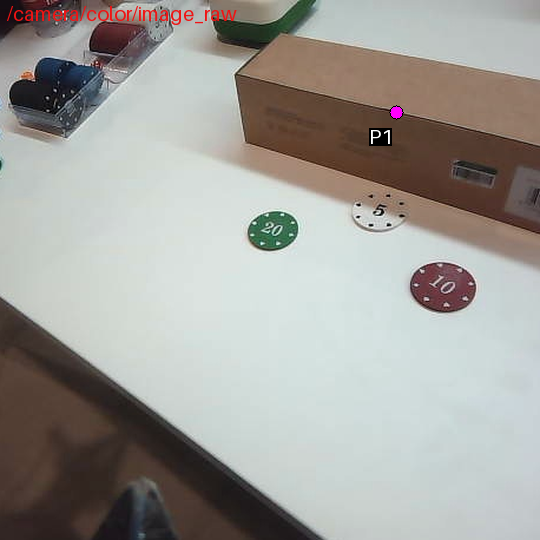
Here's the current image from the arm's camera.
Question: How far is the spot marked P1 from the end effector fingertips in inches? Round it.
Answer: 13 inches

